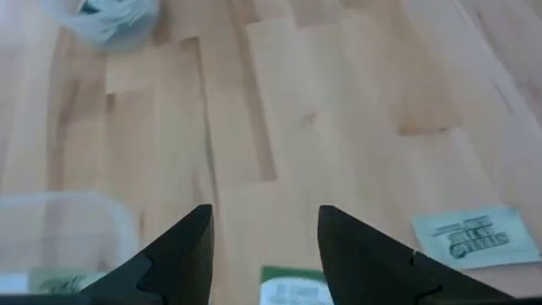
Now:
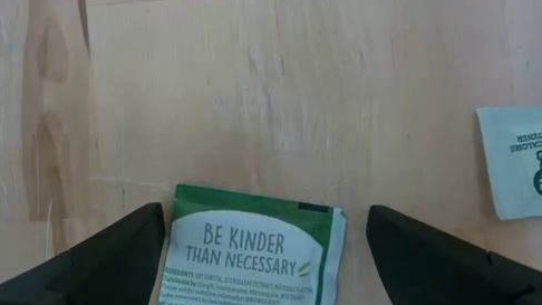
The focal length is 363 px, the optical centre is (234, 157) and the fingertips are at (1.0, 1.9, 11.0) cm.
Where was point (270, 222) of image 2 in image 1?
[310, 281]
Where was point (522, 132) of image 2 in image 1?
[437, 226]
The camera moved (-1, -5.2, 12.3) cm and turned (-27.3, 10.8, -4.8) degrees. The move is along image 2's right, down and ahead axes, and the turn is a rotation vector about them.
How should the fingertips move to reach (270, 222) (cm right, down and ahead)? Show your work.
Same point in image 1: (310, 281)
Lens distortion: small
With the camera's turn undone = (310, 281) rotated by (27.3, -10.8, 4.8) degrees = (235, 105)
Parallax in y = 105 − 222 = -117 px
Pixels from centre = 105 − 157 = -52 px
Depth = (focal length × move down − pixels from centre × move ahead) / parallax = (363 × (-5.2) − (-52) × 12.3) / (-117) = (-1887.6 − (-639.6)) / (-117) = -1248 / (-117) = 10.7 cm
Right of the camera = (x − centre x) × depth / focal length = (270 − 234) × 10.7 / 363 = 1.1 cm
Down from the camera = (y − centre y) × depth / focal length = (222 − 157) × 10.7 / 363 = 1.9 cm
From the fingertips = (right, down, depth) − fingertips = (1.1, 1.9, 10.7) − (1.0, 1.9, 11.0) = (0.1, 0.0, -0.3) cm
Is that point where the fingertips would close? yes
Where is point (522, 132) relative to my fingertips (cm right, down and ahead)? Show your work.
Same point in image 1: (437, 226)
Lens distortion: small
With the camera's turn undone = (437, 226) rotated by (27.3, -10.8, 4.8) degrees = (357, 64)
Parallax in x = 357 − 522 = -165 px
Pixels from centre = 357 − 234 = 123 px
Depth = (focal length × move right − pixels from centre × move ahead) / parallax = (363 × (-1) − 123 × 12.3) / (-165) = (-363 − 1512.9) / (-165) = -1875.9 / (-165) = 11.4 cm
Right of the camera = (x − centre x) × depth / focal length = (522 − 234) × 11.4 / 363 = 9.0 cm
Down from the camera = (y − centre y) × depth / focal length = (132 − 157) × 11.4 / 363 = -0.8 cm
From the fingertips = (right, down, depth) − fingertips = (9.0, -0.8, 11.4) − (1.0, 1.9, 11.0) = (8.0, -2.7, 0.4) cm
Is that point where the fingertips would close? no
